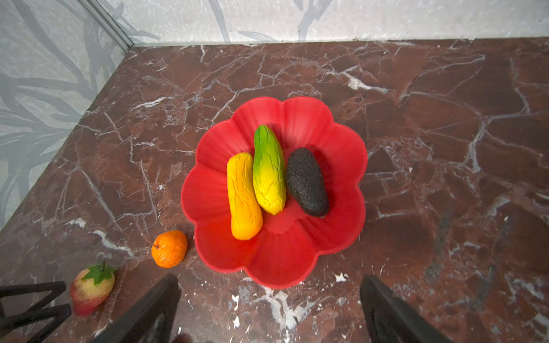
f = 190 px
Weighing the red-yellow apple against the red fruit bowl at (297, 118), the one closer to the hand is the red fruit bowl.
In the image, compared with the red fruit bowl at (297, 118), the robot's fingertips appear lower.
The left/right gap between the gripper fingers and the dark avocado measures 5 cm right.
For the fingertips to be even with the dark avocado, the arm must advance 15 cm.
